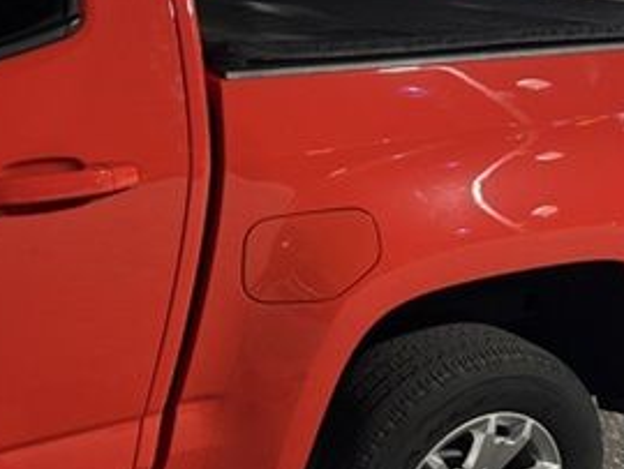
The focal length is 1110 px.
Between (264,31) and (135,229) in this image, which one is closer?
(135,229)

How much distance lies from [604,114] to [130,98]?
1119 mm

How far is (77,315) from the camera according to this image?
1.90 metres

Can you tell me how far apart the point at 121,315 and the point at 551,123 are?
103 centimetres

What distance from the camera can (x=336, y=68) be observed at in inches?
82.6

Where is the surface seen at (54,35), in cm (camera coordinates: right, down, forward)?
(-42, -33, 185)

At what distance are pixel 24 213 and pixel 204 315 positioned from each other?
15.8 inches

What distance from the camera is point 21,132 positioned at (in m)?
1.79

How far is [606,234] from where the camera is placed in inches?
98.7

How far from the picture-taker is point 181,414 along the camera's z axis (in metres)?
2.10

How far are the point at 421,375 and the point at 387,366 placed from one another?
77mm

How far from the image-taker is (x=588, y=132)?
2463 mm

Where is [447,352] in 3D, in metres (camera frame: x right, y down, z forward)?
(0.29, 0.26, 2.41)

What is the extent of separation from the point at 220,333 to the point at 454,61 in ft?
2.38

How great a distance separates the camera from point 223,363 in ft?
6.86

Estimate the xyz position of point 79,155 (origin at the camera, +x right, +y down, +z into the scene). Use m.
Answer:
(-0.38, -0.13, 1.84)

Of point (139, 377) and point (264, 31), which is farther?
point (264, 31)

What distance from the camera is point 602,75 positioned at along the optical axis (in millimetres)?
2473

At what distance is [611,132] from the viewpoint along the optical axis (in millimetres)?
2495

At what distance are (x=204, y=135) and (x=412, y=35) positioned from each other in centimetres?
61

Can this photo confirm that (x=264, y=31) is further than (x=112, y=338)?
Yes
